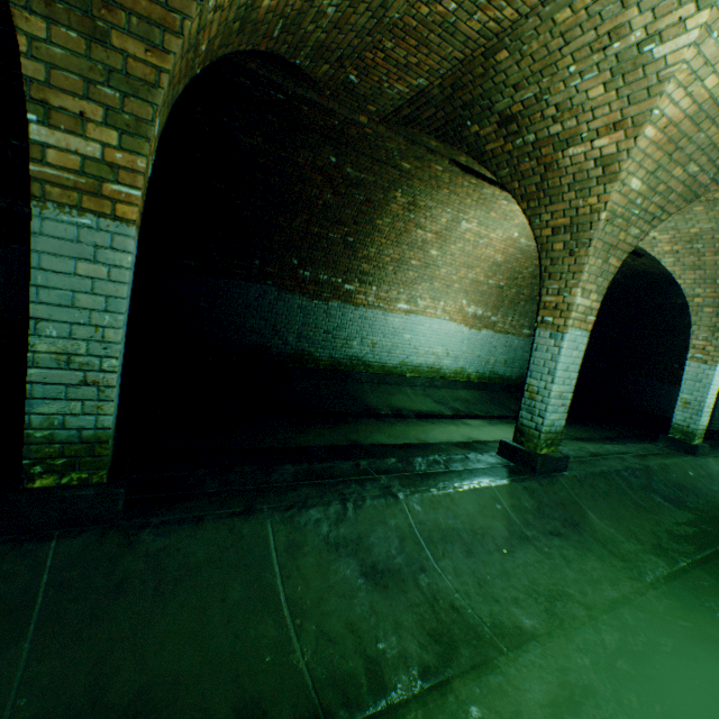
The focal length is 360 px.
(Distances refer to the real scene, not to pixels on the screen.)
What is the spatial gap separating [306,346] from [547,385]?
5125 millimetres

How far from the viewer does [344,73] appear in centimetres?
427

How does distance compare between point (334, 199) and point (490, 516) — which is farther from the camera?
point (334, 199)

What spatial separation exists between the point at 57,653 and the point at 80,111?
8.96 feet

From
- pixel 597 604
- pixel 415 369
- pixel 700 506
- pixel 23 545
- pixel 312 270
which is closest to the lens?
pixel 23 545

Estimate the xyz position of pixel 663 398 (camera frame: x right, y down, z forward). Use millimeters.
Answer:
(9952, 1269, 11773)

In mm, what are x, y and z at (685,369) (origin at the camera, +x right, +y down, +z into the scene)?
(6642, 194, 7316)

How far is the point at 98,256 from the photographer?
209cm

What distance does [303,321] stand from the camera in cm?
803

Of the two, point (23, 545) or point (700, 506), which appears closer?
point (23, 545)

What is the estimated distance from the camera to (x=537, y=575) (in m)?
3.06

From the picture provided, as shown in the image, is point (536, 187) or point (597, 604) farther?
point (536, 187)

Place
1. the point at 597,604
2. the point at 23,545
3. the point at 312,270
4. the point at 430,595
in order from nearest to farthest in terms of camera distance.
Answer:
the point at 23,545, the point at 430,595, the point at 597,604, the point at 312,270

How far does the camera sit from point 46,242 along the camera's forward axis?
1.97 m

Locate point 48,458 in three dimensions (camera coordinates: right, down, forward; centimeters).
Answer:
(-187, 60, 217)

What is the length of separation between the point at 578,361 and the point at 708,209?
4137mm

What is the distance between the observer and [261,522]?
2.64 meters

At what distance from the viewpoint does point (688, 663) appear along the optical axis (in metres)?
2.60

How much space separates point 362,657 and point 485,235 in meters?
8.76

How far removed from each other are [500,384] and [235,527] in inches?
411

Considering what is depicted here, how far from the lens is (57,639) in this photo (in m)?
1.77

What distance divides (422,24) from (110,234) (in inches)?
135

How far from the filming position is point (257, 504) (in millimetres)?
2801
